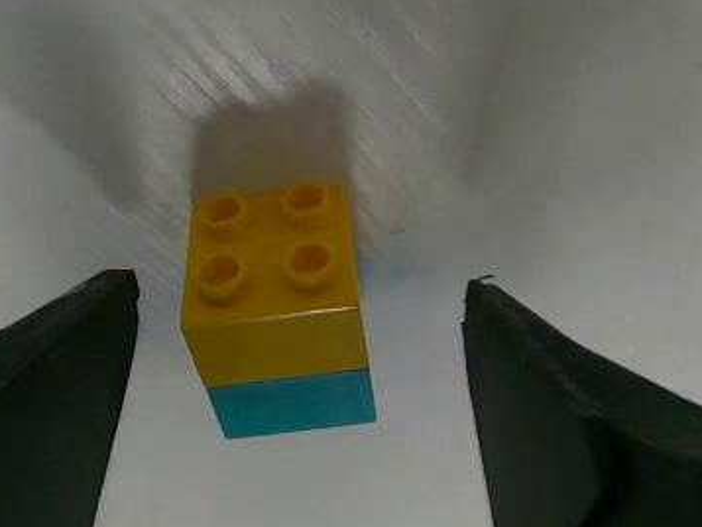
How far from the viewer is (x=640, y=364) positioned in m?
0.210

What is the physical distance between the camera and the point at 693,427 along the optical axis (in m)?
0.080

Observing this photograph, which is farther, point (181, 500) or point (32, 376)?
point (181, 500)

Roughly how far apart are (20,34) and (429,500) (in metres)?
0.193

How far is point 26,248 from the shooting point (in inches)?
6.32

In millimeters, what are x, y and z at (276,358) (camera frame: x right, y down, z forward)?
(-14, 17, 143)

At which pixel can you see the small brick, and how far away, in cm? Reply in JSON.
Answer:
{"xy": [278, 299], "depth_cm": 13.6}

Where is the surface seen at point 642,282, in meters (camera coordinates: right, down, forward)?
(0.068, 0.004, 0.185)

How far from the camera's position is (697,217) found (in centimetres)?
17.0

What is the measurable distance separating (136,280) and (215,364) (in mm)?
35

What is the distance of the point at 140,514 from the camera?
0.250 m

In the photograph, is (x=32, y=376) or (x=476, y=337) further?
(x=476, y=337)

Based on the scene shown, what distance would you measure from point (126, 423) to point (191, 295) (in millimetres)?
88

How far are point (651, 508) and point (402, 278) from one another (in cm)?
11.3

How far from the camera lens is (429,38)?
5.19 inches

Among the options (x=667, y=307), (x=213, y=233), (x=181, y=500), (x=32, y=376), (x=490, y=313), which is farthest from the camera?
(x=181, y=500)

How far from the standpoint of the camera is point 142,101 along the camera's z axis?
13.6cm

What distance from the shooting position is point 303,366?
5.73 inches
